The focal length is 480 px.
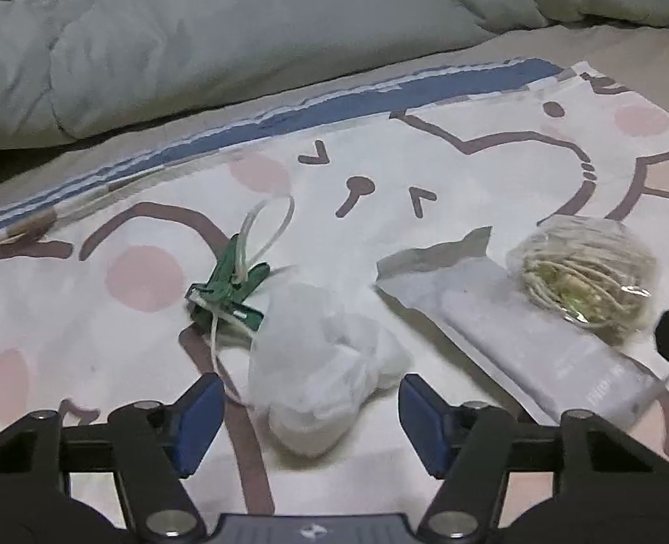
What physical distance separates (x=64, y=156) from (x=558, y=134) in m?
0.491

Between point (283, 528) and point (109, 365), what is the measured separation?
0.203m

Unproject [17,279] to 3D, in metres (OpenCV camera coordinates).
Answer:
(-0.205, 0.005, 0.261)

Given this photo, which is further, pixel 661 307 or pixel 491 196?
pixel 491 196

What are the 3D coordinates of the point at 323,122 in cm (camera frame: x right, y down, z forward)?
(-0.8, -11.6, 36.0)

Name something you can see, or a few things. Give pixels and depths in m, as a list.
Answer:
- crumpled white bag (322,367): 0.182 m

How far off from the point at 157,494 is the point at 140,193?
0.872 ft

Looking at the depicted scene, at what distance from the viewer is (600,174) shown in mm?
347

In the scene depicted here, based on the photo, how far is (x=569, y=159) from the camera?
14.20 inches

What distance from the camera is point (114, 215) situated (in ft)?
0.938

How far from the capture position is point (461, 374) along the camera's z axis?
0.225 meters

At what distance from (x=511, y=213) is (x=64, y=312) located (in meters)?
0.293

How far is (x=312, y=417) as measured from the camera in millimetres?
173

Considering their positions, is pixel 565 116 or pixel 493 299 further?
pixel 565 116

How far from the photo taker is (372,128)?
1.158 ft

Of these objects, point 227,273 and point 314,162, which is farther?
point 314,162

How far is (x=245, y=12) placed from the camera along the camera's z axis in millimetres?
463

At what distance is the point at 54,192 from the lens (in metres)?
0.374
